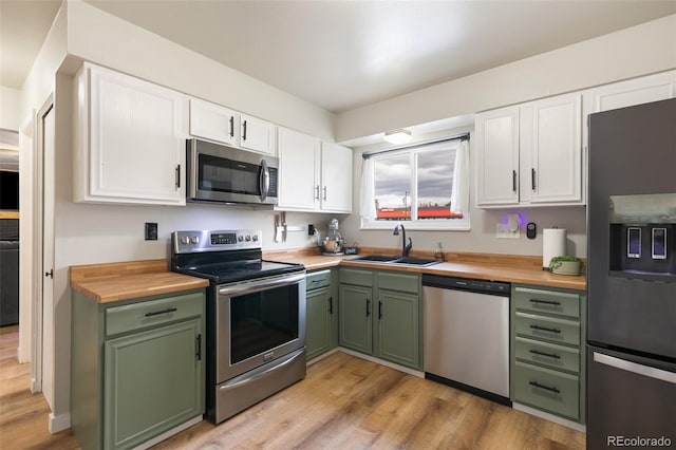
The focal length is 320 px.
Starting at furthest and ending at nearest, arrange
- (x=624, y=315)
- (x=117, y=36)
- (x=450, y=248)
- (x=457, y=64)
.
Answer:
(x=450, y=248)
(x=457, y=64)
(x=117, y=36)
(x=624, y=315)

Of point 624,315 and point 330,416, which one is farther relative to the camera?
point 330,416

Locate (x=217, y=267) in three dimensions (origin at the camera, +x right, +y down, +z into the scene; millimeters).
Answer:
(-900, 318, 2359)

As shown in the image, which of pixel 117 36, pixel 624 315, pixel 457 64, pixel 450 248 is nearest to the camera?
pixel 624 315

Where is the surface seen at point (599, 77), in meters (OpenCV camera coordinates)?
(1.72, -0.97, 2.09)

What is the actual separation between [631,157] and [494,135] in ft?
3.48

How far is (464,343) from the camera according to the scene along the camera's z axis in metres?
2.31

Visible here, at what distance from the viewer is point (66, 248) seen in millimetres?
1902

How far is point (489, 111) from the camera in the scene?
2547 millimetres

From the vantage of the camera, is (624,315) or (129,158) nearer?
(624,315)

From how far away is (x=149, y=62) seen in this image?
204cm

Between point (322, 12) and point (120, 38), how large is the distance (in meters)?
1.22

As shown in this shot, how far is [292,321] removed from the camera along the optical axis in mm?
2455

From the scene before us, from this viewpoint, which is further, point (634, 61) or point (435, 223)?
point (435, 223)

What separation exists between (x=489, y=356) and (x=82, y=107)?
2971 mm

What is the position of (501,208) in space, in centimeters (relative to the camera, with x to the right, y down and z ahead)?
(137, -14, 267)

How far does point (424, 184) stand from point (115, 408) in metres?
3.03

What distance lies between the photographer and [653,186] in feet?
4.89

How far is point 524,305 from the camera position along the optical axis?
81.4 inches

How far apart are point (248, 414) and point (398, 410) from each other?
0.99 meters

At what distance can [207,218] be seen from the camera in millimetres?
2586

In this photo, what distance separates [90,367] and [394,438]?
171 cm

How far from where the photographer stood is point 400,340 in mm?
2641
